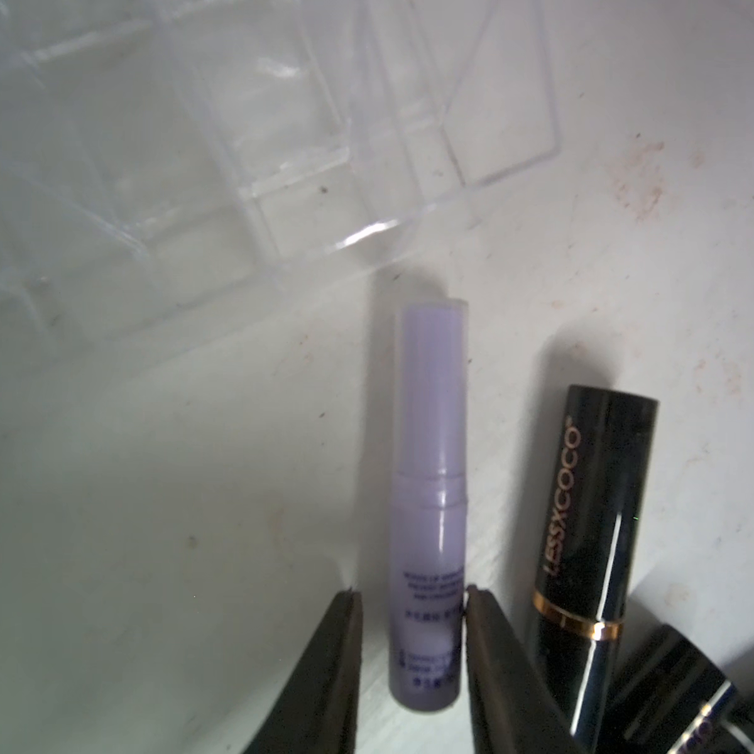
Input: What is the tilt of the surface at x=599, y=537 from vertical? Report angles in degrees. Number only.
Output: 76
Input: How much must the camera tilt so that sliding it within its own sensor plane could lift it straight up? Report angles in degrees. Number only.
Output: 85
